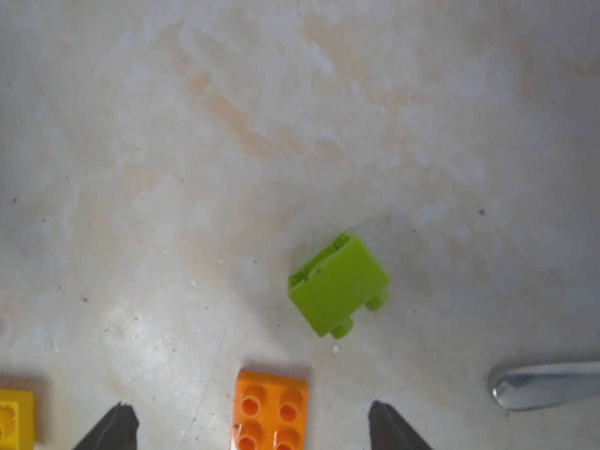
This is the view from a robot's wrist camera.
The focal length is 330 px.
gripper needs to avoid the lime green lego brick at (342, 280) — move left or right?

Left.

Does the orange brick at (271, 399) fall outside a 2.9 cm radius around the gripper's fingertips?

Yes.

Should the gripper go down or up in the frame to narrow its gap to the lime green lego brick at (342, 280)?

Up.

